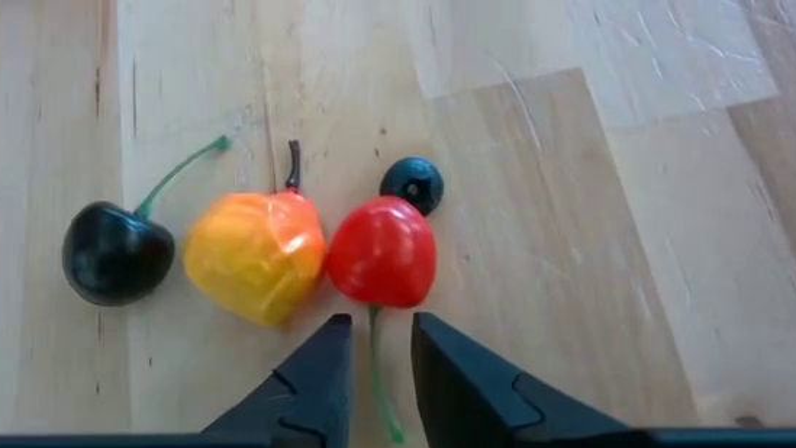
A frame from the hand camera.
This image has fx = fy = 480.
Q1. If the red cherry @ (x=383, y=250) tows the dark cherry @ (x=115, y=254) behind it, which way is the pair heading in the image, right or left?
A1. right

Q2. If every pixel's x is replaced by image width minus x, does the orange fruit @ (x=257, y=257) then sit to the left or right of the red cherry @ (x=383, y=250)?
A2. right

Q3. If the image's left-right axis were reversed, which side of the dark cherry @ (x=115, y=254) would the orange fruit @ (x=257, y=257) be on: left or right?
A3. left

